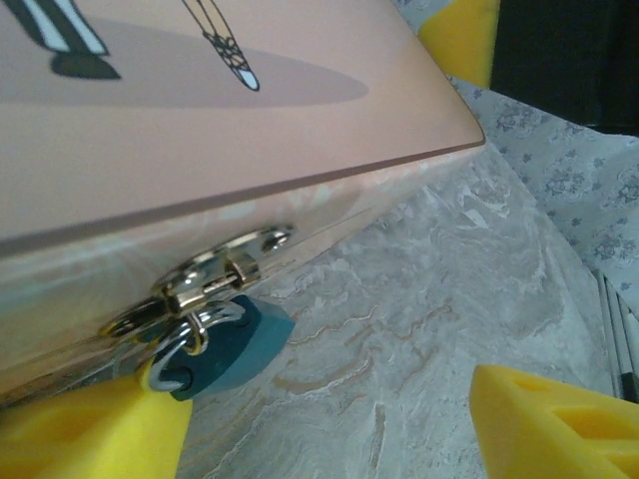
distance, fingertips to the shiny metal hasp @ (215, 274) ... 0.047 meters
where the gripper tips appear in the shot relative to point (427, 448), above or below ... above
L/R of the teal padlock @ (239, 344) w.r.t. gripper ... left
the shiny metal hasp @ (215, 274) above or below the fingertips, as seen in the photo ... above
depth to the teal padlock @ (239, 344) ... 0.082 meters
